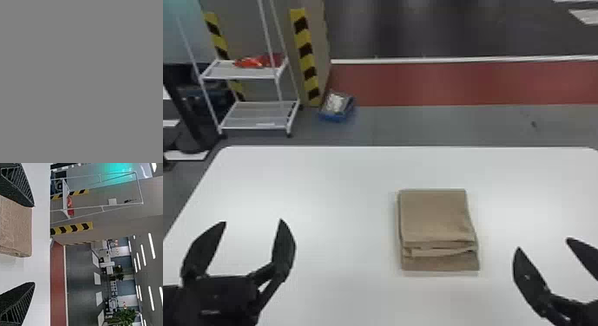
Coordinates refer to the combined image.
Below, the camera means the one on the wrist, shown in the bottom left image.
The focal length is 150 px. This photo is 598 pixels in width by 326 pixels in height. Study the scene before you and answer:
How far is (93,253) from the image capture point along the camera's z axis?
7.412 meters

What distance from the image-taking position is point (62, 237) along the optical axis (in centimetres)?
268.6

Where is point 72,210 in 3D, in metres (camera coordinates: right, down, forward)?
(-0.125, -0.514, 2.271)

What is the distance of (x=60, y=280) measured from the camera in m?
3.021

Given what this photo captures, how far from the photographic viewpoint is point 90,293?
535.0cm

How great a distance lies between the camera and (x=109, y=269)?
33.565 feet

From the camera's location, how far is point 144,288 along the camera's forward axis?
28.932 ft

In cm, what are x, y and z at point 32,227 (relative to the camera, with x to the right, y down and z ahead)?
(-18.9, -6.8, 59.4)

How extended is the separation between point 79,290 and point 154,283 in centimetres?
428.4

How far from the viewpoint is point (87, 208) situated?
7.882 feet

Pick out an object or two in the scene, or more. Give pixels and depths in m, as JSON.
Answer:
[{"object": "towel", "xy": [11, 227], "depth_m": 0.420}]

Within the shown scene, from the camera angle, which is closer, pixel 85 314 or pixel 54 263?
pixel 54 263

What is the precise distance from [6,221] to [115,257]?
35.181ft

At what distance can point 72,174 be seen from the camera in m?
2.691

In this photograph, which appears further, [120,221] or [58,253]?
[58,253]

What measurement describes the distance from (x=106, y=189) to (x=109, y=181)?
15.1 centimetres

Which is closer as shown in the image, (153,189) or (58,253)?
(153,189)

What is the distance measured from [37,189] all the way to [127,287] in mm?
10870
